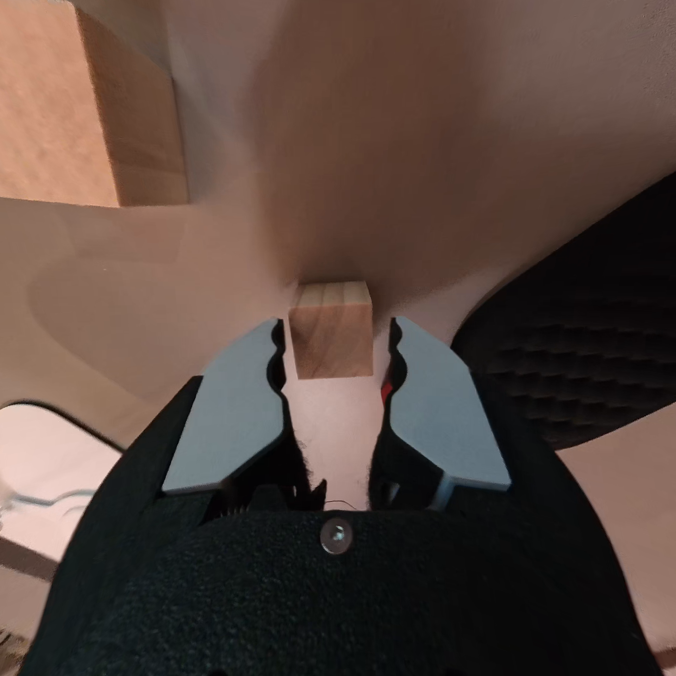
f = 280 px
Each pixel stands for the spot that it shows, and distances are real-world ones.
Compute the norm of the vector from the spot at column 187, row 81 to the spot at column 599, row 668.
20.1 cm
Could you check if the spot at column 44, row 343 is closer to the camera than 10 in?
yes
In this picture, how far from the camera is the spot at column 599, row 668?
3.7 cm
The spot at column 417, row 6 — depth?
11.2 cm
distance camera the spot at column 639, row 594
30.7 cm
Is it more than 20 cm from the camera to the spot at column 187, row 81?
no
